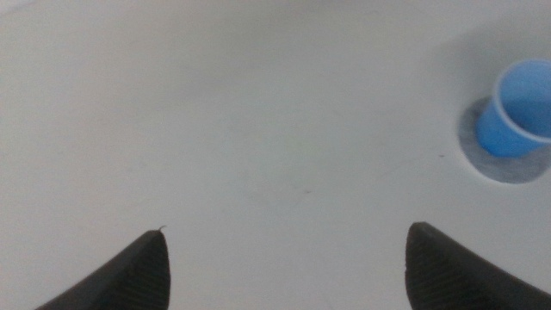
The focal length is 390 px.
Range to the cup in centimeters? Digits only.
36.8
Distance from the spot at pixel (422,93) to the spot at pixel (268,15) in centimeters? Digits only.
19.3
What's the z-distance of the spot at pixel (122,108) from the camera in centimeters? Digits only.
43.3
